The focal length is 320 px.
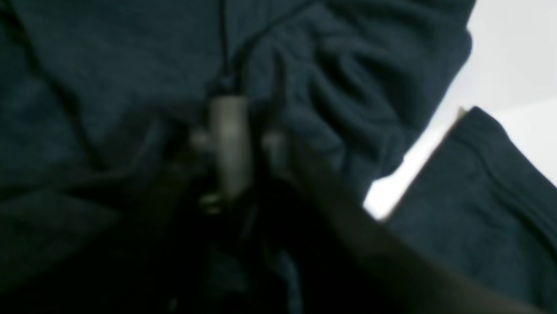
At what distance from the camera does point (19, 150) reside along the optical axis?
0.352 ft

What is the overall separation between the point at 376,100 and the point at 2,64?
149 millimetres

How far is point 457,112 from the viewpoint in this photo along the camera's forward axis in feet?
0.601

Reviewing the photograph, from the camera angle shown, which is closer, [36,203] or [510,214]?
[36,203]

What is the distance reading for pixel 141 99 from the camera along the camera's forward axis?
120mm

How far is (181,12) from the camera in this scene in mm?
132

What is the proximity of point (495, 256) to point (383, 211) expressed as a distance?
6.3 cm

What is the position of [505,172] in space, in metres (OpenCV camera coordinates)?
(0.115, 0.008, 0.175)

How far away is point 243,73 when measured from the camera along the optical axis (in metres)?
0.129

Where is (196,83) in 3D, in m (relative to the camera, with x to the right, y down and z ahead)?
(-0.033, -0.030, 0.126)

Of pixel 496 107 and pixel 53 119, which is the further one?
pixel 496 107

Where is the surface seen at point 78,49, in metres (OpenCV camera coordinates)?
(-0.077, -0.042, 0.116)

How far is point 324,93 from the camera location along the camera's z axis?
0.444 feet

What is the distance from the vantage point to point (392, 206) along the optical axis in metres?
0.154

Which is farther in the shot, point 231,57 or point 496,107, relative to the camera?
point 496,107

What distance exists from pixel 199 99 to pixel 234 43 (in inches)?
1.15

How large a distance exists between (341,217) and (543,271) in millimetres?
162

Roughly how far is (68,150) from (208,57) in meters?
0.065

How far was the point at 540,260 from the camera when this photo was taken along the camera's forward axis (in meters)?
0.172

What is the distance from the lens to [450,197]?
0.540 feet

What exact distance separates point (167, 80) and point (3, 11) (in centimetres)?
6.8
